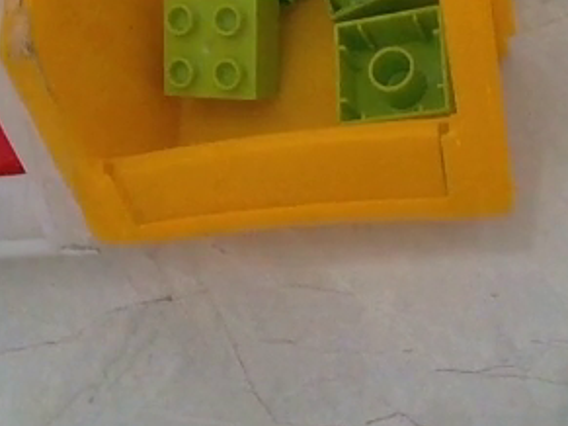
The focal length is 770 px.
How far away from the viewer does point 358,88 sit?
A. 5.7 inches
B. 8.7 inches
B. 8.7 inches

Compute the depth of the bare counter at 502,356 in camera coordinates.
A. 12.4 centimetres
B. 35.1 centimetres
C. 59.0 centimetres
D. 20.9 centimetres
D. 20.9 centimetres

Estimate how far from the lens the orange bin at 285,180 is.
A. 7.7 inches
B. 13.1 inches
A. 7.7 inches

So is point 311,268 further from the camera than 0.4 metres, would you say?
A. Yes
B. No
B. No

